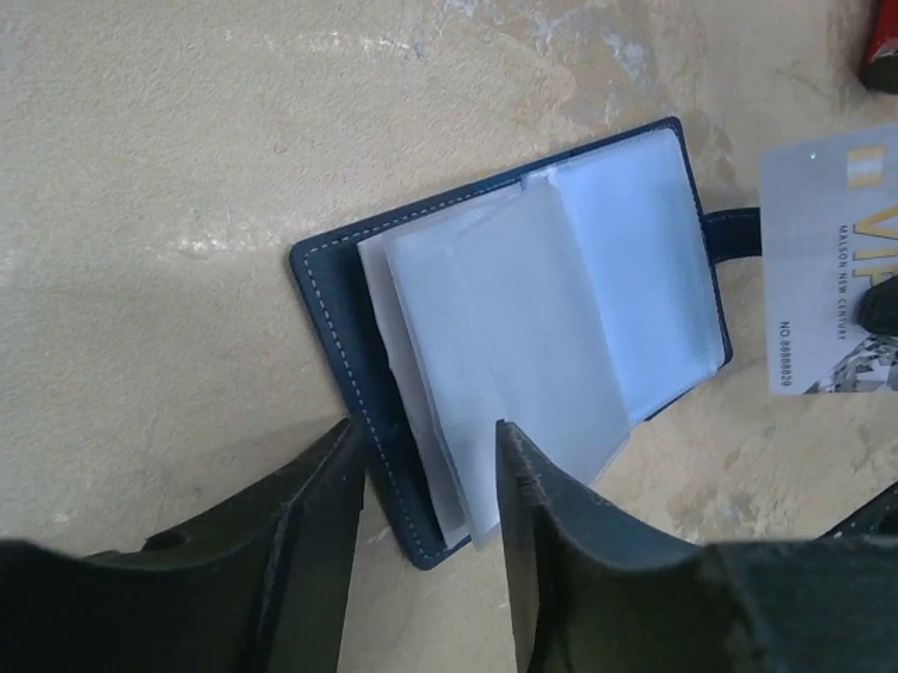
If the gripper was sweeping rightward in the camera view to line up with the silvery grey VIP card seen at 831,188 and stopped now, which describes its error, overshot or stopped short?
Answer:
stopped short
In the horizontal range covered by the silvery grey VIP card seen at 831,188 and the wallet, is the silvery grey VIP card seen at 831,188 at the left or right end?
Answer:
right
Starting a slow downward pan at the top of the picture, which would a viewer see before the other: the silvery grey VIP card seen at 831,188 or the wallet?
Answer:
the silvery grey VIP card
